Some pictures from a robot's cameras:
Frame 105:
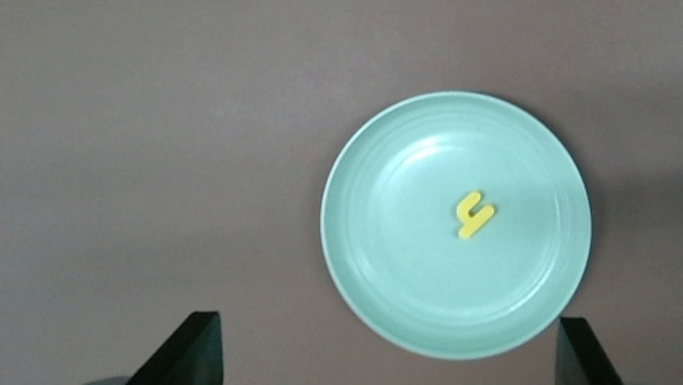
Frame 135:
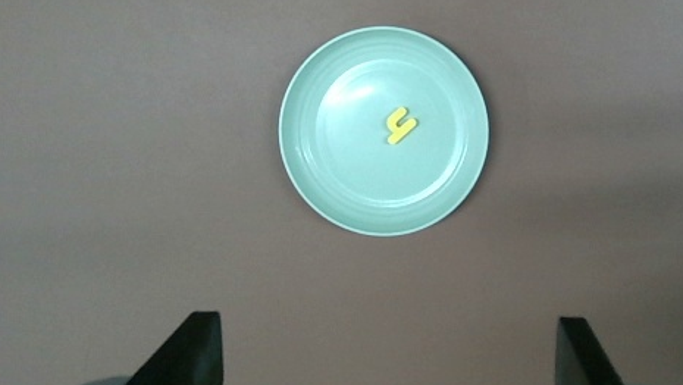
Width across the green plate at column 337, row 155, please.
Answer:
20.0 cm
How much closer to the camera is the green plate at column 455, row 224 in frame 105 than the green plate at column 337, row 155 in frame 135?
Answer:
12.4 cm
